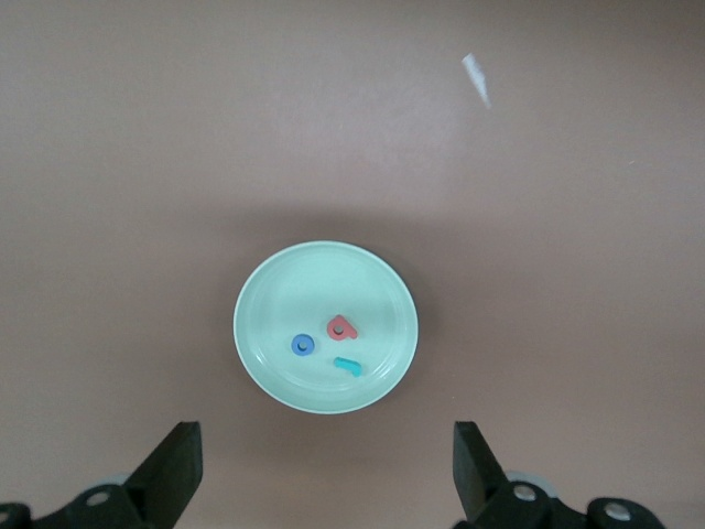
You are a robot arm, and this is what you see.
Robot, is the green plate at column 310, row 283 under 0.2 m from your finger tips? Return a boolean. False
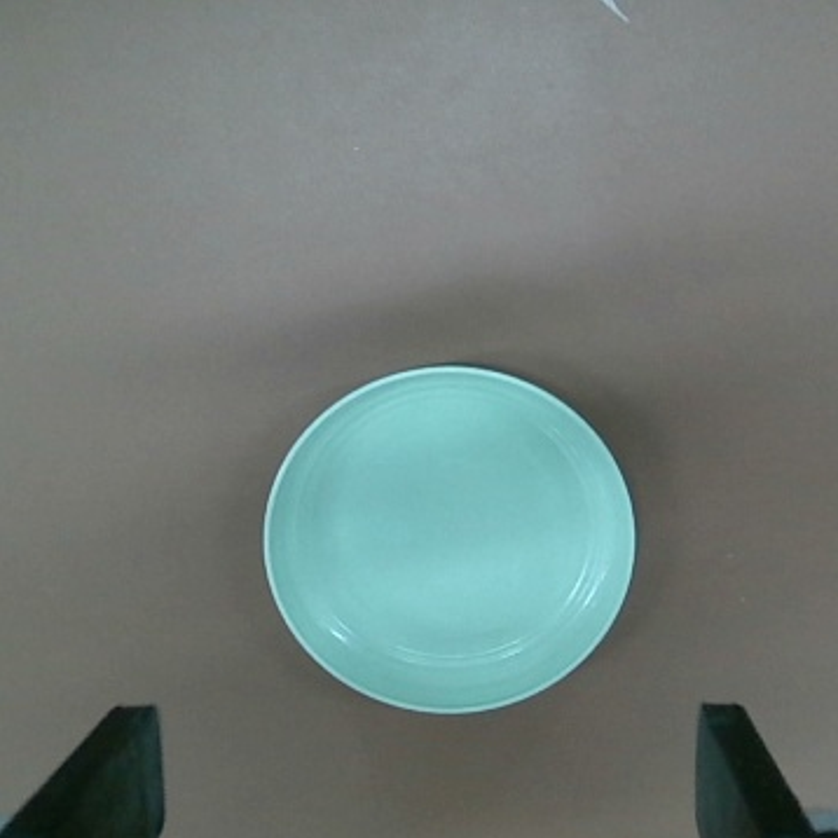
Robot, is the green plate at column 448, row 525 under 0.59 m from your finger tips? Return a boolean. True
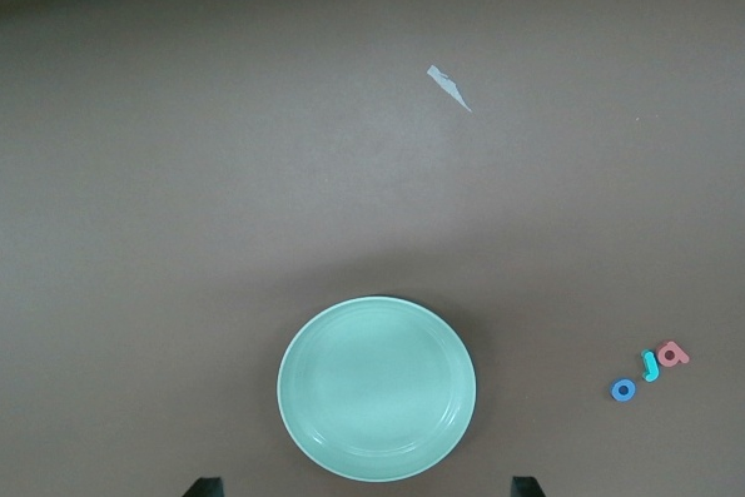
Robot, is the green plate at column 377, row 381 under 0.24 m from your finger tips? Return a boolean. False
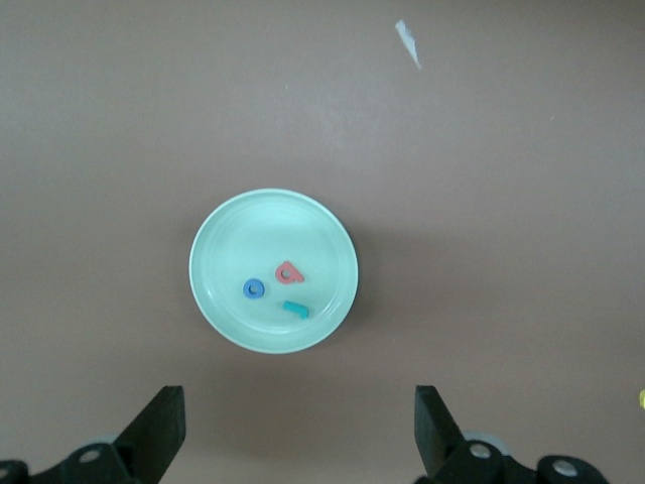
Robot, is the green plate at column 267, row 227 under 0.55 m from your finger tips? Return a boolean. True
